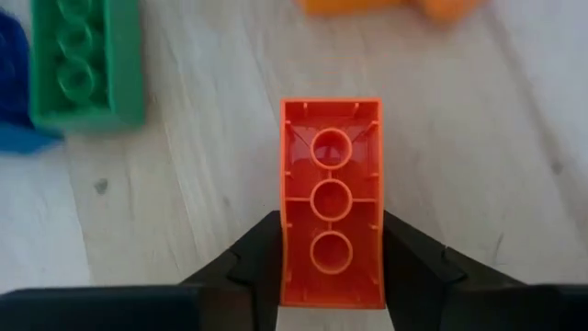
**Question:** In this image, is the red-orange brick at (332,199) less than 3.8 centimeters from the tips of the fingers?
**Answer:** Yes

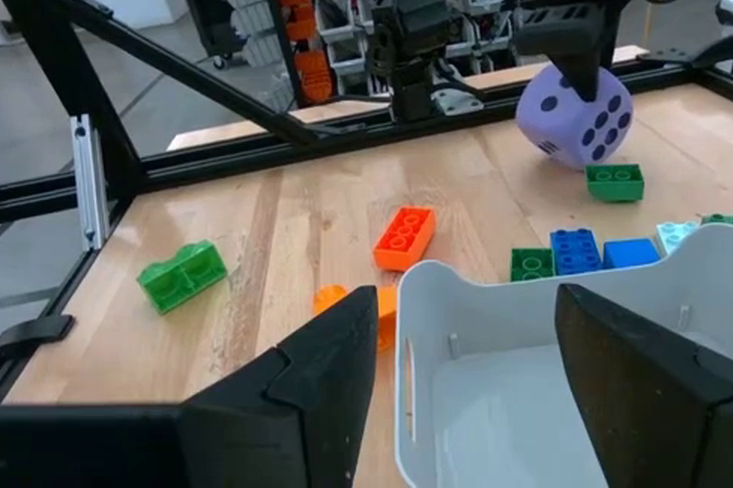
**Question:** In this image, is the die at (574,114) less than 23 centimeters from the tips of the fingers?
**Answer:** No

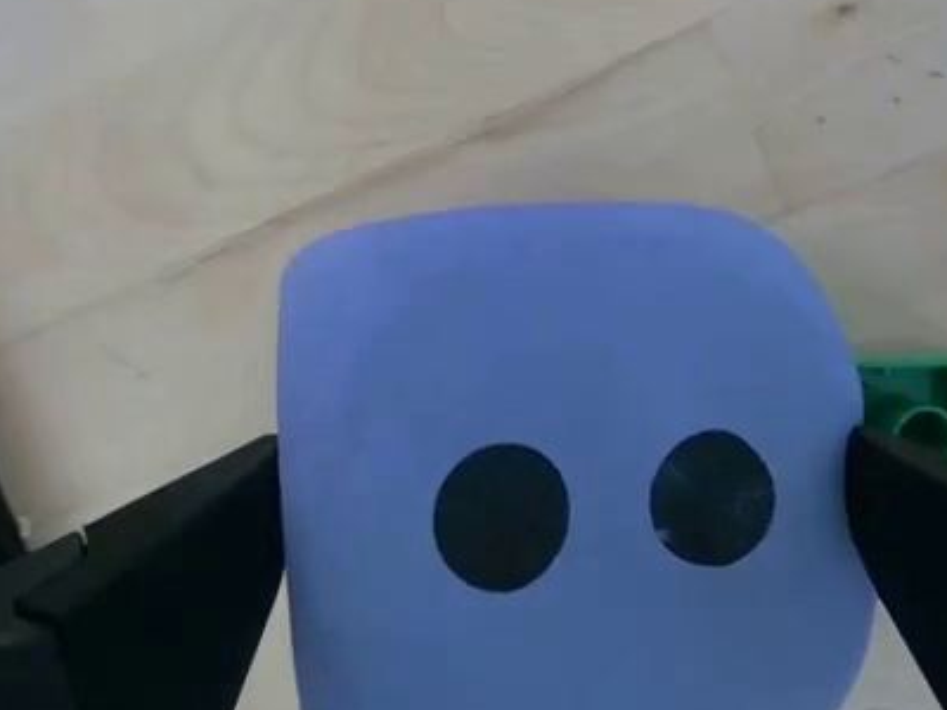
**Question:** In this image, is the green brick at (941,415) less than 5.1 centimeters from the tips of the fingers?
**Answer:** No

